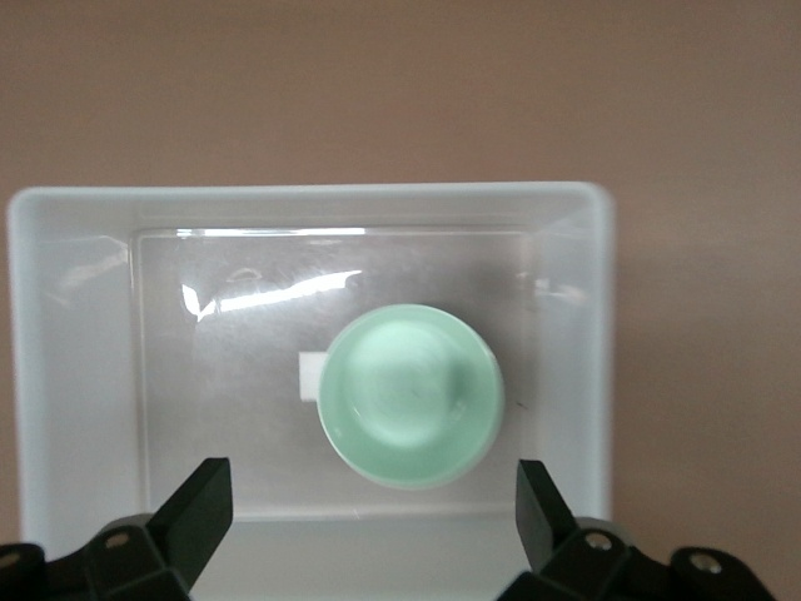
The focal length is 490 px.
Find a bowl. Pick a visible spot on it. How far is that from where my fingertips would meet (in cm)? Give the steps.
Where the fingertips would meet: at (373, 489), depth ≈ 16.4 cm
Bowl: at (411, 396), depth ≈ 36.5 cm
Forward = object depth − fingertip depth = 36.5 − 16.4 = 20.1 cm
Right of the fingertips ≈ 1.5 cm
Down from the fingertips ≈ 0.6 cm
Total distance = √(forward² + right² + down²) = √(20.1² + 1.5² + 0.6²) = 20.2 cm
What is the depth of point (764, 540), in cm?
37.1
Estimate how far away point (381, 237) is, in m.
0.357
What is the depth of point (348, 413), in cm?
36.1
